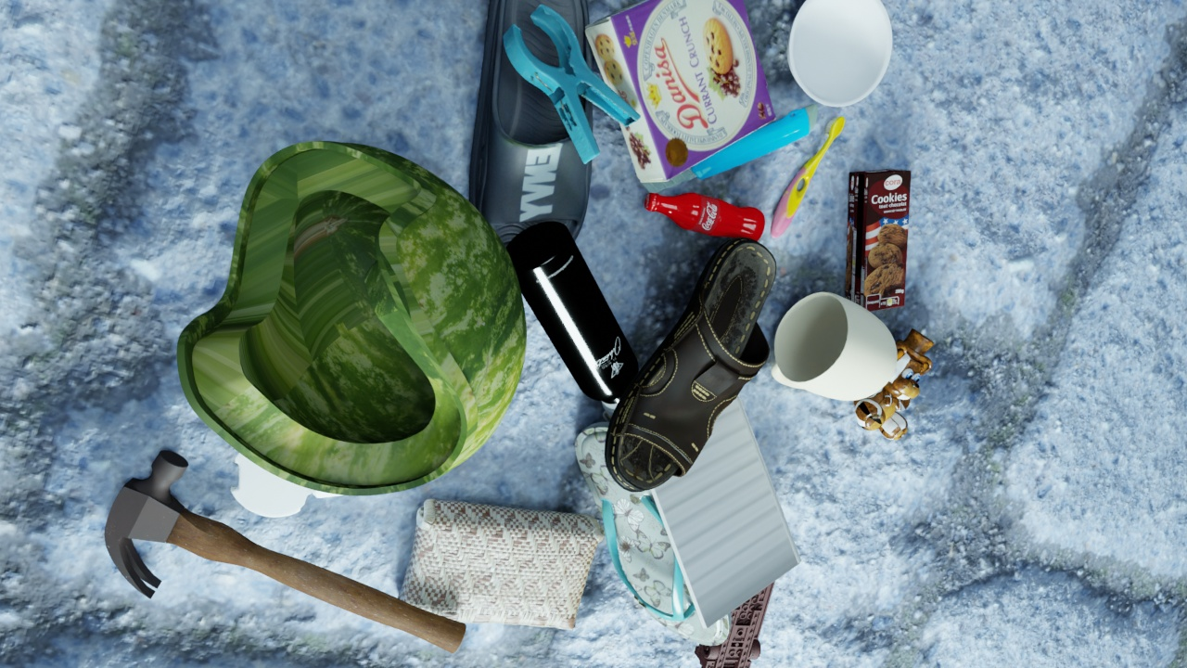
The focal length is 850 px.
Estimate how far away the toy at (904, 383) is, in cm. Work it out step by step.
Opposite edges: (914, 329), (877, 430)
True size across the line of sight: about 11.6 cm
Size in the image = sqrt((914 - 877)^2 + (430 - 329)^2) = 108 px
Depth = focal length * true size / size in the image = 850 * 11.6 / 108 = 91.3 cm
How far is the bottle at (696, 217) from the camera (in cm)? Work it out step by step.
Opposite edges: (644, 199), (764, 229)
True size across the line of sight: about 11.7 cm
Size in the image = sqrt((764 - 644)^2 + (229 - 199)^2) = 124 px
Depth = focal length * true size / size in the image = 850 * 11.7 / 124 = 80.2 cm
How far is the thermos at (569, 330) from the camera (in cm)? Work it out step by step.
Opposite edges: (526, 228), (617, 402)
True size across the line of sight: about 17.8 cm
Size in the image = sqrt((617 - 526)^2 + (402 - 228)^2) = 196 px
Depth = focal length * true size / size in the image = 850 * 17.8 / 196 = 77.2 cm
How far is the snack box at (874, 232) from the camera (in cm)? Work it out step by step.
Opposite edges: (880, 170), (875, 310)
True size across the line of sight: about 14.5 cm
Size in the image = sqrt((880 - 875)^2 + (310 - 170)^2) = 140 px
Depth = focal length * true size / size in the image = 850 * 14.5 / 140 = 88.0 cm
